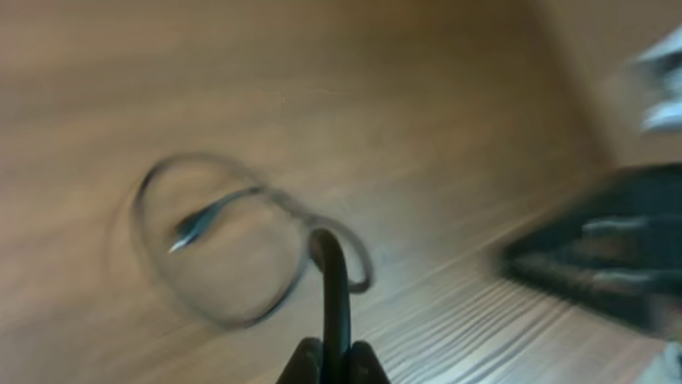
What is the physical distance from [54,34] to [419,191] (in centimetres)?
41.1

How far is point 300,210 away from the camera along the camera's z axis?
492mm

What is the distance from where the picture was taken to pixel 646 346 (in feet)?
2.325

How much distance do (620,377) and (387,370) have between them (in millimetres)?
395

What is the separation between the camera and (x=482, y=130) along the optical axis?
0.663 m

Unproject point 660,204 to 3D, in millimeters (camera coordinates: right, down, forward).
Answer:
(127, 5, 186)

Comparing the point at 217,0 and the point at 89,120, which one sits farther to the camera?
the point at 217,0

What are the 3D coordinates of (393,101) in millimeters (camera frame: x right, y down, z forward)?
(66, -114, 597)

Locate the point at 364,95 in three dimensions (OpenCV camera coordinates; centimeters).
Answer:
(2.8, -11.8, 57.7)

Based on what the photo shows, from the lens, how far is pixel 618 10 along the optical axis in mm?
756

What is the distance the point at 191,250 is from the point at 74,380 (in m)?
0.134

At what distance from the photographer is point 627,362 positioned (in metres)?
0.679

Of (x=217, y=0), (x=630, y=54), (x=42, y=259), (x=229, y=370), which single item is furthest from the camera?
(x=630, y=54)

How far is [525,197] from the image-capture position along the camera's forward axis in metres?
0.668

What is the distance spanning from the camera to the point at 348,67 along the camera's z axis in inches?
22.70

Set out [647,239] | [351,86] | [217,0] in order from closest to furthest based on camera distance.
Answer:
1. [647,239]
2. [217,0]
3. [351,86]

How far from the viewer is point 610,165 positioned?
0.796 m

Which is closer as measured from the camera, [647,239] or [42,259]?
[647,239]

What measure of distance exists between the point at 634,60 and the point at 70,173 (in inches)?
32.22

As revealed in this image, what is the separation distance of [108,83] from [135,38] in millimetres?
57

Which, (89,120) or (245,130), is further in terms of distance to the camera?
(245,130)

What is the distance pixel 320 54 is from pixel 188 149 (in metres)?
0.205

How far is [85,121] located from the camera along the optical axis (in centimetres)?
41.5
